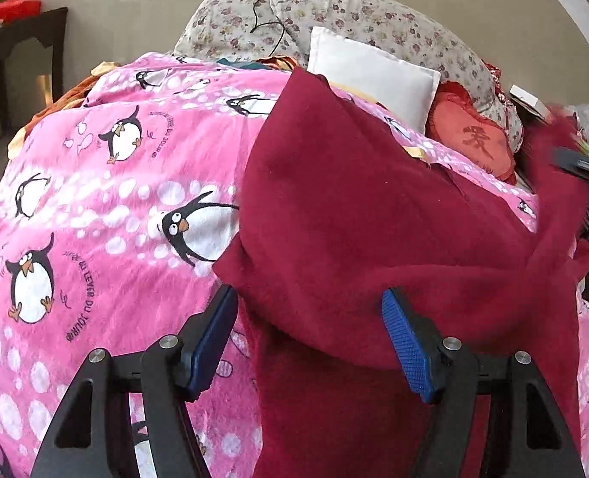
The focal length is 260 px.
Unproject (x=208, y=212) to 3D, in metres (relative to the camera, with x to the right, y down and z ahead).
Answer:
(-0.054, -0.017, 0.160)

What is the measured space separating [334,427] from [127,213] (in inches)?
6.76

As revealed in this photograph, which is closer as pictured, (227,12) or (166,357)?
(166,357)

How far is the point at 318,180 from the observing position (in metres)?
0.15

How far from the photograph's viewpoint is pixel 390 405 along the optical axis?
11.3 centimetres

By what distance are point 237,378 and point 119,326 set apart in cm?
6.6

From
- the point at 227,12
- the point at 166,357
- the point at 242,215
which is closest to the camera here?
the point at 166,357

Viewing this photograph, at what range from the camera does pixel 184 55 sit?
624 mm

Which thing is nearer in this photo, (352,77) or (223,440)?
(223,440)

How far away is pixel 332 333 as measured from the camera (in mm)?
118

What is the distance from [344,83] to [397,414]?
2.223ft

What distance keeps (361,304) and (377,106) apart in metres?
0.39

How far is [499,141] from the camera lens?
65.5 cm

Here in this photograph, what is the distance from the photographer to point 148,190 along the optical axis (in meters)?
0.15

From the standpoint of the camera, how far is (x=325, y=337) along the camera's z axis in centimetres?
11.7

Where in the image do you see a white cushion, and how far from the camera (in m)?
(373, 72), 0.577 m

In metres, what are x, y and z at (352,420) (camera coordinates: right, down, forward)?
(0.028, 0.092, 0.108)

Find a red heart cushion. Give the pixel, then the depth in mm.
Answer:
(471, 141), 646 mm

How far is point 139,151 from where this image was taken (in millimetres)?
162
